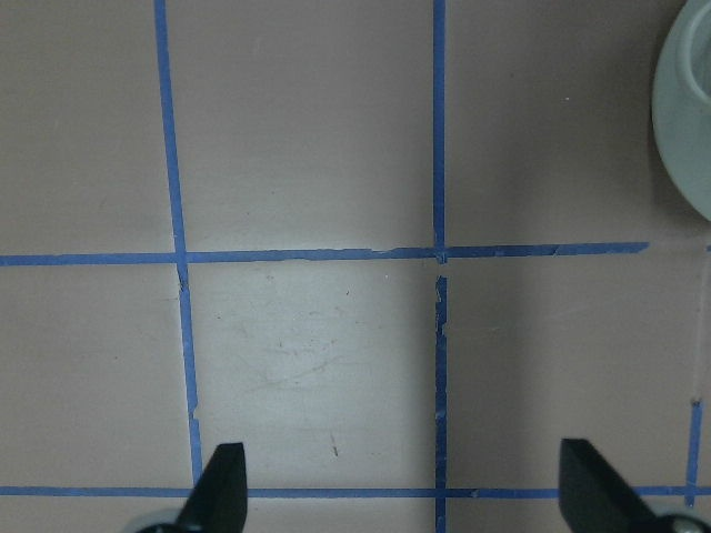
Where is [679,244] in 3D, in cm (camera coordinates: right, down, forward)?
(28.4, -1.8, 45.6)

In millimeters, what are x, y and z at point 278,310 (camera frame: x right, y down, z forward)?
(-77, 42, 481)

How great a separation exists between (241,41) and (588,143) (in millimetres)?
313

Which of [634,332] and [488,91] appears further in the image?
[634,332]

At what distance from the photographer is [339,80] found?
445 mm

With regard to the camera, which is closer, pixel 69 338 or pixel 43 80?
pixel 43 80

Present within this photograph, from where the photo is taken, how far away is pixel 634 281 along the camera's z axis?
46.4 centimetres

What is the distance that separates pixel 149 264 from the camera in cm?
47.9

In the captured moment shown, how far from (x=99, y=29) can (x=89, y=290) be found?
23.5 cm

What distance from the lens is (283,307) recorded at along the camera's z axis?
1.576 feet

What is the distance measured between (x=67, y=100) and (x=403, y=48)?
0.989ft

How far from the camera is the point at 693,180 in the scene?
0.416 metres

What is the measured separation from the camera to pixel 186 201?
1.536ft

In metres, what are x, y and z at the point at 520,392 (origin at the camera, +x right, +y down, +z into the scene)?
(0.151, 0.120, 0.486)

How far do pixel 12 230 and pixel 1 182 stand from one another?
45 millimetres

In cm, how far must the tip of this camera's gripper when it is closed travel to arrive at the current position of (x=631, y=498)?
6.8

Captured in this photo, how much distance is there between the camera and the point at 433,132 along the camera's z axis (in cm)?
44.9

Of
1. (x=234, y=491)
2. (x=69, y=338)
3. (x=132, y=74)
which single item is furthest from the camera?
(x=69, y=338)

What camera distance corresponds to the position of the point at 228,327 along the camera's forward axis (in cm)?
48.6

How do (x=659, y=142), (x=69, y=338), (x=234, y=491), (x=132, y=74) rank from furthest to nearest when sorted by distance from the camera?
(x=69, y=338) > (x=132, y=74) > (x=659, y=142) > (x=234, y=491)

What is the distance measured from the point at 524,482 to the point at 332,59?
1.426ft

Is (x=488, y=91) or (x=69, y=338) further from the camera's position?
(x=69, y=338)

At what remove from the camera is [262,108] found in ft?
1.481

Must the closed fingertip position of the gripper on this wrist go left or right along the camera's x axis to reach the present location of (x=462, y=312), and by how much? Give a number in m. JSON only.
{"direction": "right", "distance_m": 0.083}

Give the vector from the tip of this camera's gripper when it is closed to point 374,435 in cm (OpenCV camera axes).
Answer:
(0.2, 10.7, 33.8)

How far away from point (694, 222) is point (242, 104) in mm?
412

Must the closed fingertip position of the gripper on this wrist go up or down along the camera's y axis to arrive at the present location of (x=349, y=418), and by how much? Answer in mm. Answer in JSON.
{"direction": "down", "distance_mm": 89}
